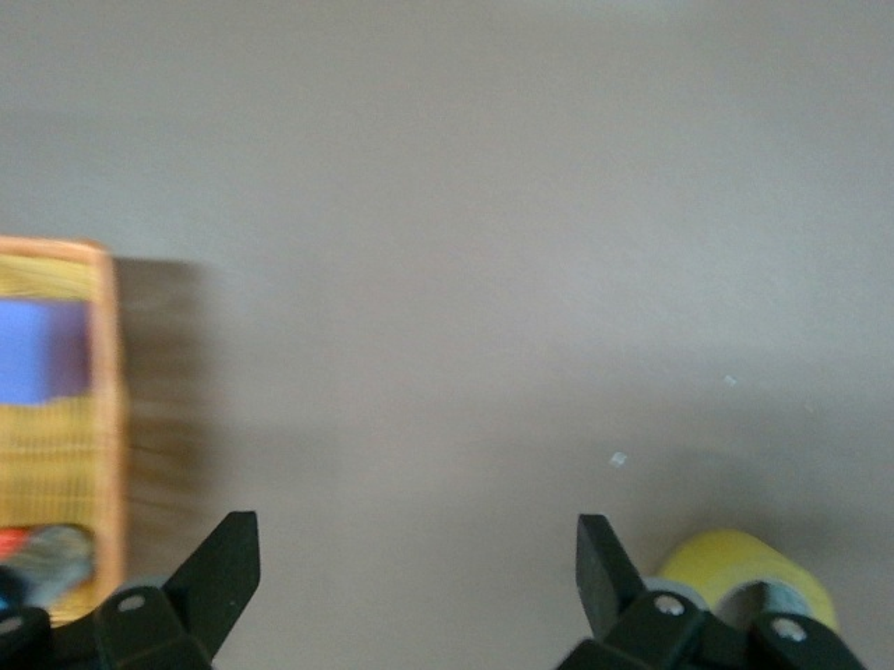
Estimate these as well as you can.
1. Say whether the basket located at 60,445 is left of the gripper. Return JSON.
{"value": true}
2. How far must the jaws travel forward to reach the level of the basket located at 60,445 in inches? Round it. Return JSON.
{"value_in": 8}
